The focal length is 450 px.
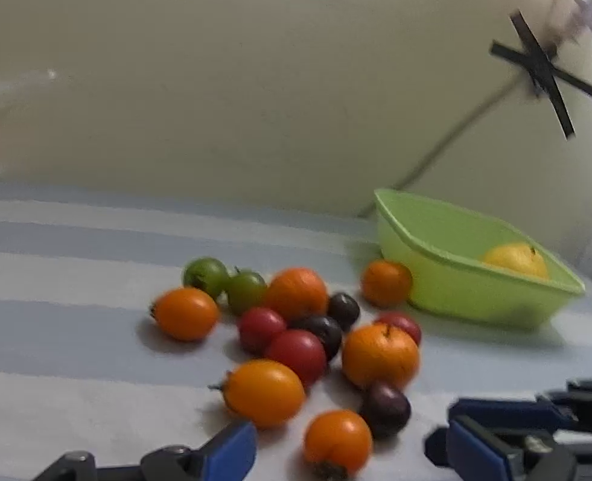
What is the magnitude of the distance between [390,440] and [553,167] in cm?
54.8

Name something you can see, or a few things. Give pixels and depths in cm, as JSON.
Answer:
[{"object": "orange fruit", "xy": [338, 442], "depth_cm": 16.6}, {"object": "small orange", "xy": [387, 282], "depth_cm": 31.3}, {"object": "light green tub", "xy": [475, 264], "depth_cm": 29.8}]

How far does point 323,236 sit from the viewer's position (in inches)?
17.44

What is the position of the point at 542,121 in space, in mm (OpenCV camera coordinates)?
(331, -179, 543)

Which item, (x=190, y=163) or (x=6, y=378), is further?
(x=190, y=163)

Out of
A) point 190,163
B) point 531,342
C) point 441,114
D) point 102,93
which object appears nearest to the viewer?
point 531,342

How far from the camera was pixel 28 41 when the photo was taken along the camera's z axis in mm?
368

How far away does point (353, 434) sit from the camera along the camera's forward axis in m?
0.169

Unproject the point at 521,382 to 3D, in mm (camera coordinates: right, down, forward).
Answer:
(153, 94, 267)

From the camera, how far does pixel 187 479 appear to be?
0.082m

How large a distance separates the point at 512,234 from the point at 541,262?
12.1 cm

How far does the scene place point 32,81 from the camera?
0.387 meters

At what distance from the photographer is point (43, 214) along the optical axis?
1.171ft

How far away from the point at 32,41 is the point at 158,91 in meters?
0.155

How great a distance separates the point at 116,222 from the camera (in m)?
0.371

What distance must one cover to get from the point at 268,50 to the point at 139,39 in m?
0.133

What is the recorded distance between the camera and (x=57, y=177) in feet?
1.437

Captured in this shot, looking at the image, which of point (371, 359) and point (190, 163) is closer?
point (371, 359)
